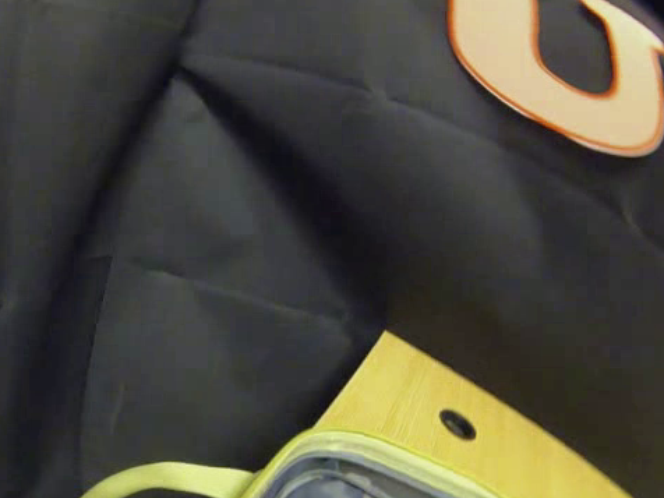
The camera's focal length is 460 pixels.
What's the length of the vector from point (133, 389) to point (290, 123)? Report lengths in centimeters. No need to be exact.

53 cm

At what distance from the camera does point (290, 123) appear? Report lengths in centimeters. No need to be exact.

61 cm

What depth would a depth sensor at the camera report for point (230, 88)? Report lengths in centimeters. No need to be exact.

60 cm

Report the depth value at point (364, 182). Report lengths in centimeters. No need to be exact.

61 cm

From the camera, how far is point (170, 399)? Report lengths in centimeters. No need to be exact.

65 cm

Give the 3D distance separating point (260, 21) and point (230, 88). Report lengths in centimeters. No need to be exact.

13 cm

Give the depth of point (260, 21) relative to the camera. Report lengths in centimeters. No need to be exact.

57 cm

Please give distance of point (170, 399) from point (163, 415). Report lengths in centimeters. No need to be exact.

4 cm

